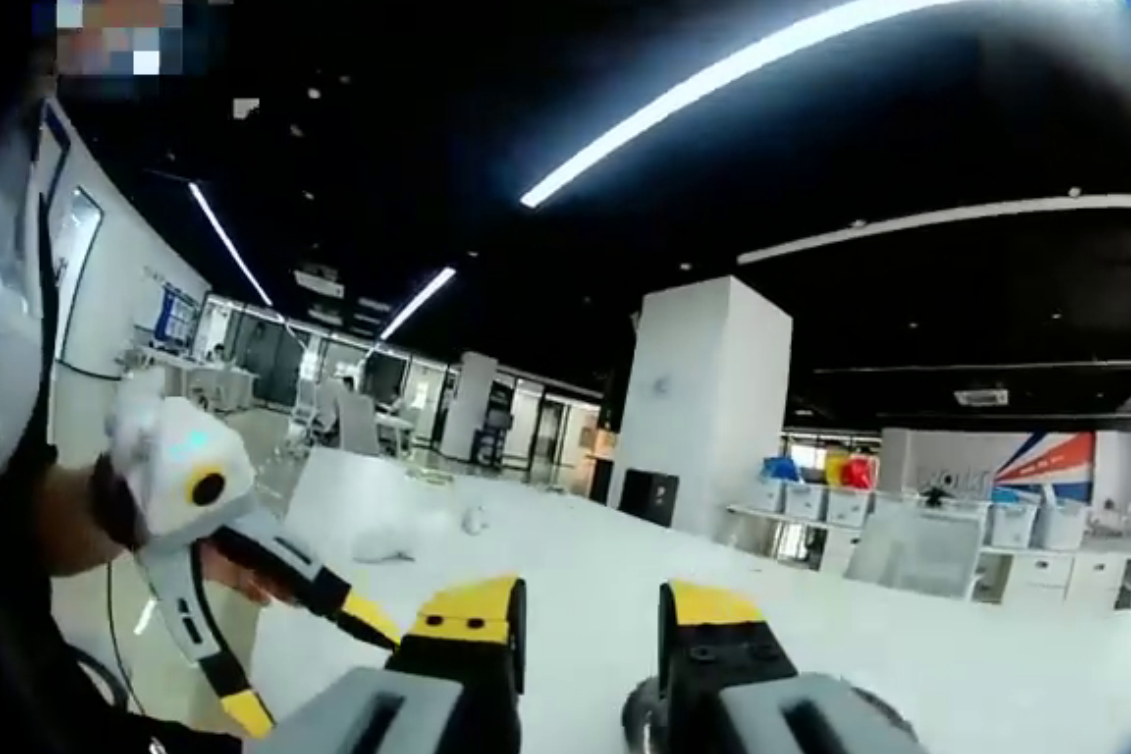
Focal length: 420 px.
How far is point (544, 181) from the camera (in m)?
2.485
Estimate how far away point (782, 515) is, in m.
2.339
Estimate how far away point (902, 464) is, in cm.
655.8
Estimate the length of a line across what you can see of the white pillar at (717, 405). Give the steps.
Physical size: about 143.1 cm
Edge pixels: (628, 389), (783, 418)
Size in pixels = sqrt((783 - 628)^2 + (418 - 389)^2) = 158 px
